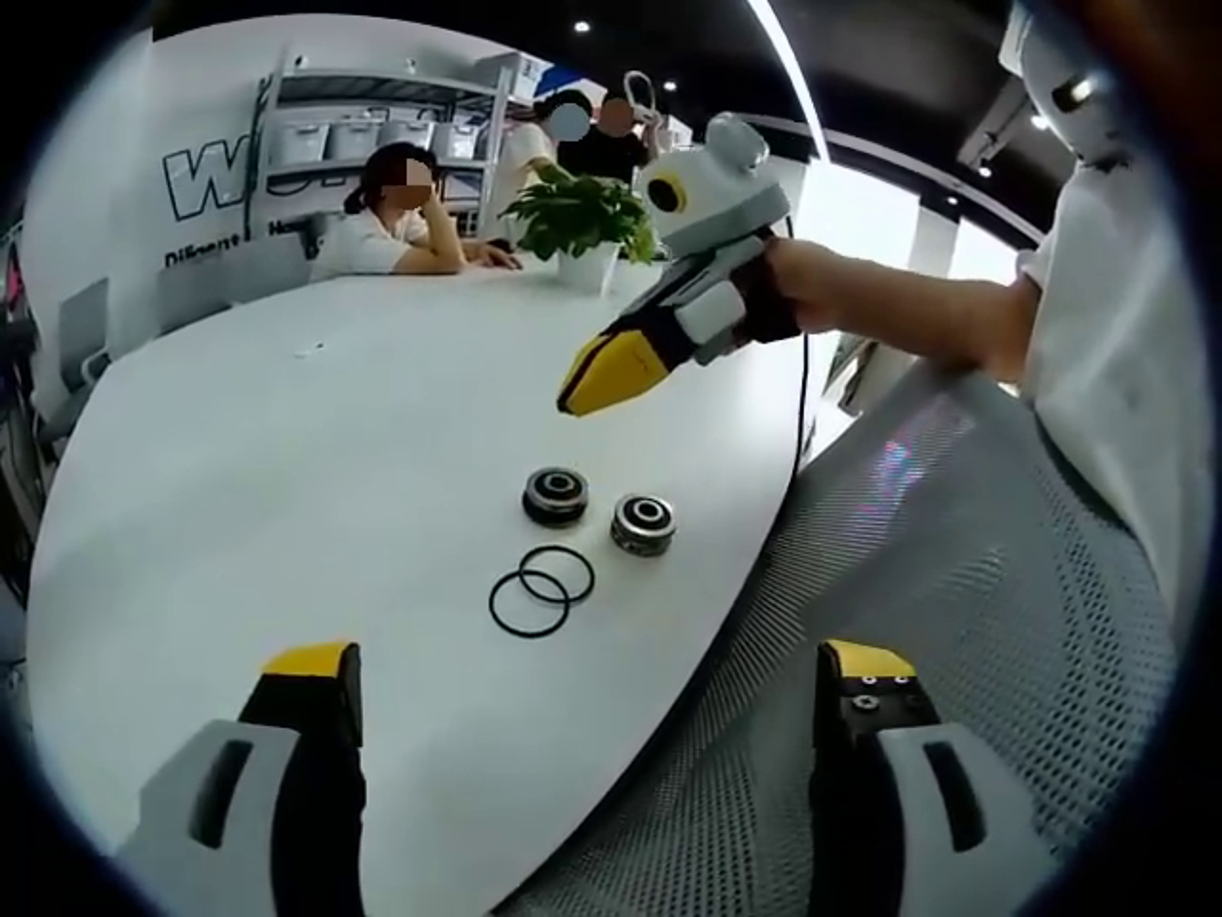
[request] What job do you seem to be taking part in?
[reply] Apparently fitting black rings onto round metal parts.
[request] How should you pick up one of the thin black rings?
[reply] Pinch its rim gently, without overstretching it.
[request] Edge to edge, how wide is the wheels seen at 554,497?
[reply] around 0.042 m
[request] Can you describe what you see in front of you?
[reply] A white table holds two round metal parts, two thin black rings and a potted plant, while someone at the right holds a yellow-tipped gripper over it and other people are in the background.
